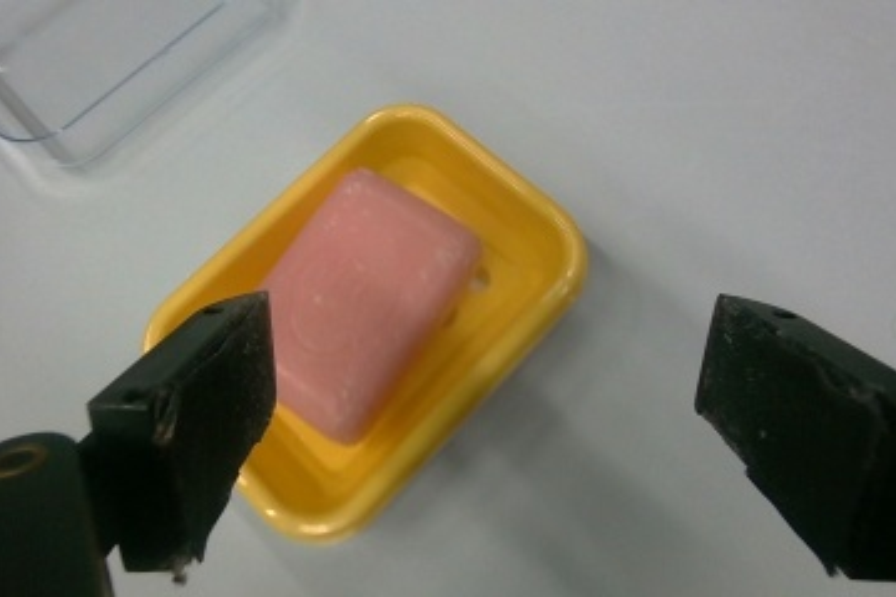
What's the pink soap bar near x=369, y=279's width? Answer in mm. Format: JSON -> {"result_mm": 51}
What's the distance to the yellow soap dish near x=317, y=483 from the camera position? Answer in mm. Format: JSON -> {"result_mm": 171}
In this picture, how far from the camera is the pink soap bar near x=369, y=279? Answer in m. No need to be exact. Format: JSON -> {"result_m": 0.17}
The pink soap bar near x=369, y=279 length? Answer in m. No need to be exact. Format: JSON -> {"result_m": 0.08}
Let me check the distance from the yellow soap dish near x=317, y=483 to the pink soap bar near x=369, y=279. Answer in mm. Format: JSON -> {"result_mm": 67}
